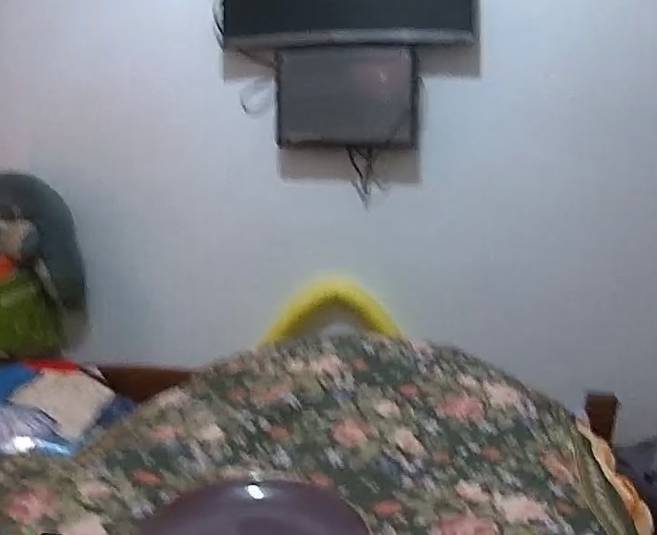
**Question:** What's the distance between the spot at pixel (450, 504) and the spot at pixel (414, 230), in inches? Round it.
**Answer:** 46 in.

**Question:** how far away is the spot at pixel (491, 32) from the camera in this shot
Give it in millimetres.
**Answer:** 1498 mm.

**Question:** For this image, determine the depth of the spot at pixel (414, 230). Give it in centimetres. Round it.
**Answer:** 163 cm.

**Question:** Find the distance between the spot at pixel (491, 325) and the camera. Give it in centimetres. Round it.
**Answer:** 163 cm.

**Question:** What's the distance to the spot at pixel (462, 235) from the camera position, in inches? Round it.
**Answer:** 63 in.

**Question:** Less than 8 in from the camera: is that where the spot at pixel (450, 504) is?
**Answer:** Nope.

